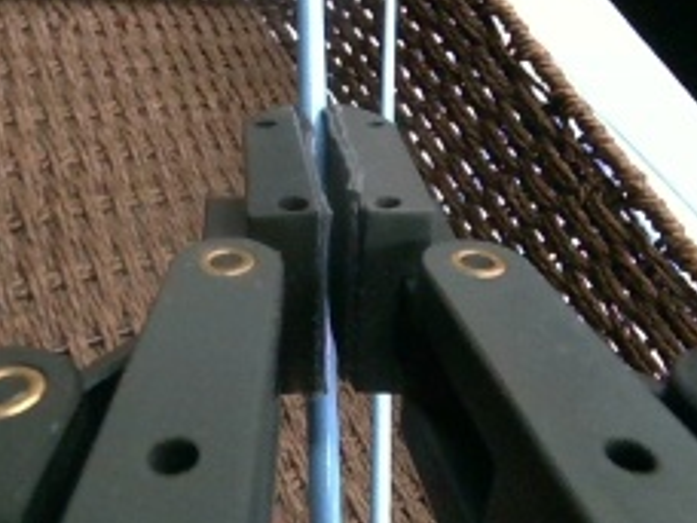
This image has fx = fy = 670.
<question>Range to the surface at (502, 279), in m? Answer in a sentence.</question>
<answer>Seen from the camera, the surface at (502, 279) lies at a depth of 0.080 metres.</answer>
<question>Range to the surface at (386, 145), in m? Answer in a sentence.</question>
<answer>Seen from the camera, the surface at (386, 145) lies at a depth of 0.106 metres.</answer>
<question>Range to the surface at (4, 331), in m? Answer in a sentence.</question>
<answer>Seen from the camera, the surface at (4, 331) lies at a depth of 0.214 metres.</answer>
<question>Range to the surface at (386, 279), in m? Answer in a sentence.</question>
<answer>Seen from the camera, the surface at (386, 279) lies at a depth of 0.092 metres.</answer>
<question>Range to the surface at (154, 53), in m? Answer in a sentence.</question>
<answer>Seen from the camera, the surface at (154, 53) lies at a depth of 0.321 metres.</answer>
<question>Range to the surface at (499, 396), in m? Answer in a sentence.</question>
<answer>Seen from the camera, the surface at (499, 396) lies at a depth of 0.065 metres.</answer>
